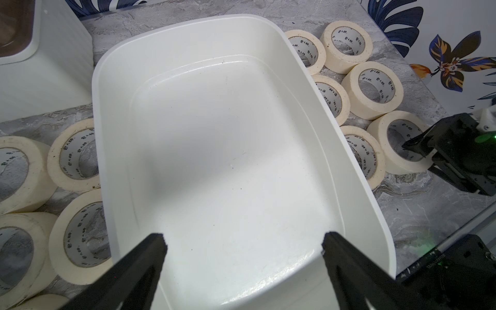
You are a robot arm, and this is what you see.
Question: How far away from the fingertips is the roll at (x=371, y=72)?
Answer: Around 44.8 cm

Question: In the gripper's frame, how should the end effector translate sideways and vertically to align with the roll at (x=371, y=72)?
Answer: Right: 28.0 cm, up: 4.9 cm

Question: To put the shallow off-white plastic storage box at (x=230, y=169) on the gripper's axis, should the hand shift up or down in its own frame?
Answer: Down

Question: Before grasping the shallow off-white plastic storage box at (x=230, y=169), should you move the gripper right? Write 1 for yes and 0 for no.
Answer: 0

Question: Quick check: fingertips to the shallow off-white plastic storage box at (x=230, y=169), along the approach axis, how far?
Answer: Around 20.4 cm

